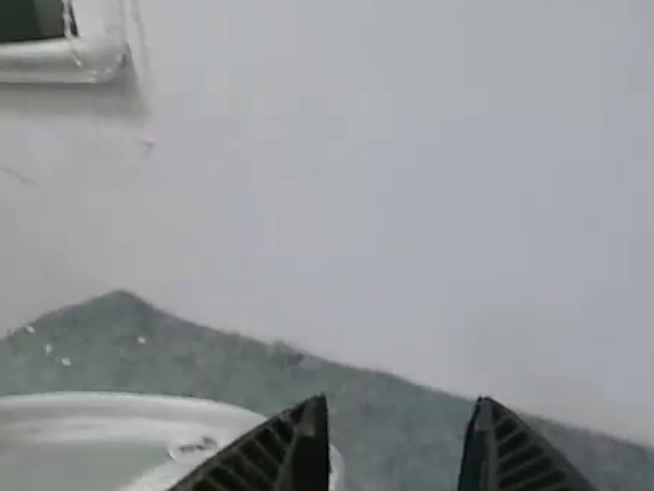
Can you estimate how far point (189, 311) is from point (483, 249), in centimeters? 38.8 cm.
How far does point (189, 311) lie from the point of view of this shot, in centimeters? 76.0 cm.
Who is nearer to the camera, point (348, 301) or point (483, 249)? Point (483, 249).
